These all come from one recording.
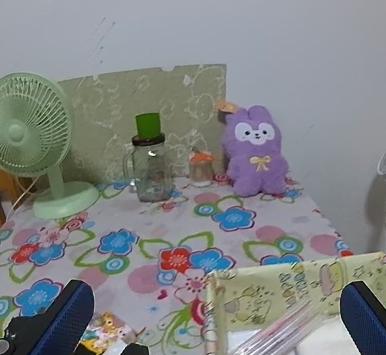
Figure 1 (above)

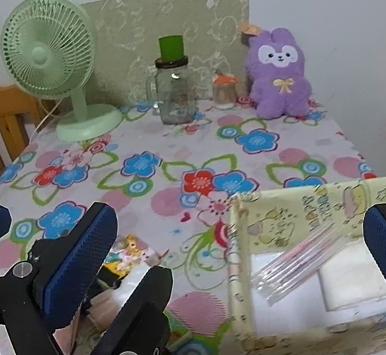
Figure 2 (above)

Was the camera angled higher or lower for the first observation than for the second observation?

Higher

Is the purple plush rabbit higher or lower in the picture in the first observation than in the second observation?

Lower

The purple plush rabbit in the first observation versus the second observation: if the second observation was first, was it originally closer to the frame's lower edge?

No

